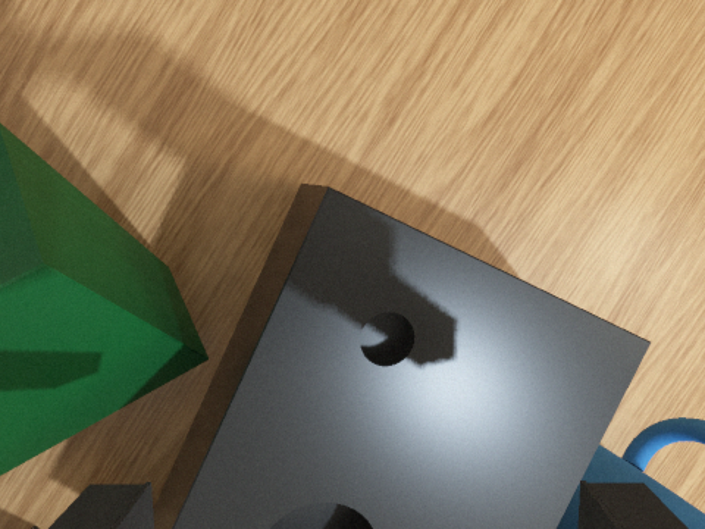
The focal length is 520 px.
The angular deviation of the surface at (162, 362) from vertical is 36 degrees.
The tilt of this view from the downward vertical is 15 degrees.
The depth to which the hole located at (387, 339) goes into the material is 0.8 cm.
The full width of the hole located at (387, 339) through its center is 1.6 cm.
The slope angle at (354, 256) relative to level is 0 degrees.
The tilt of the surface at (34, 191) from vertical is 0 degrees.
